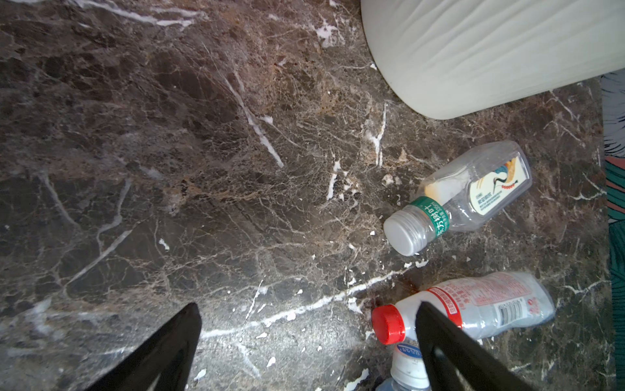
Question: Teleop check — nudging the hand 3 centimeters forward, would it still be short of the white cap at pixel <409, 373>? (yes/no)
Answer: yes

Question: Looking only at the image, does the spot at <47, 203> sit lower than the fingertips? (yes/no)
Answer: no

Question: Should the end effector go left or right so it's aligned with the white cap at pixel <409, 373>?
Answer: right

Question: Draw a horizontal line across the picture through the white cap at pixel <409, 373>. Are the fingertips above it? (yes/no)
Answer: yes

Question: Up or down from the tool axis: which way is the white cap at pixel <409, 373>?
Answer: down

